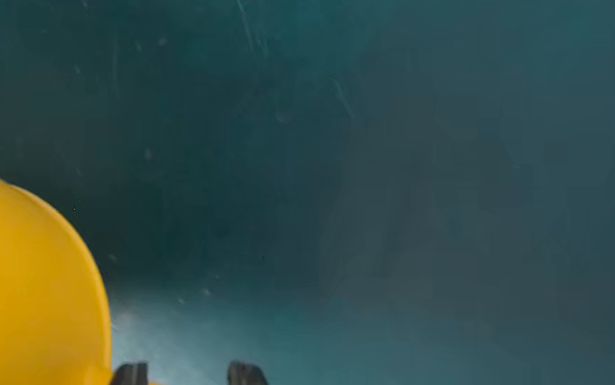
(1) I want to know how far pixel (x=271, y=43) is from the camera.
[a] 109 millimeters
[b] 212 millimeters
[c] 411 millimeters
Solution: b
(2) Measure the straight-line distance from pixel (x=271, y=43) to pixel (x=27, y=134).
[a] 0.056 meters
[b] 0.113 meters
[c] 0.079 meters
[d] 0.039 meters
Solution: b
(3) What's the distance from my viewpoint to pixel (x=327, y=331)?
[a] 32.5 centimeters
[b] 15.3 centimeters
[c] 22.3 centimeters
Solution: c
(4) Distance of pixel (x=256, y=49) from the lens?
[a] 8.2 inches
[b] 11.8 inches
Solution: a
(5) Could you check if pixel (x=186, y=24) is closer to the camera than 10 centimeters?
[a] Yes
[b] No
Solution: b
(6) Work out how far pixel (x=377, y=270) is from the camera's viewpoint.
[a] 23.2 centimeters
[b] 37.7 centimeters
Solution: a
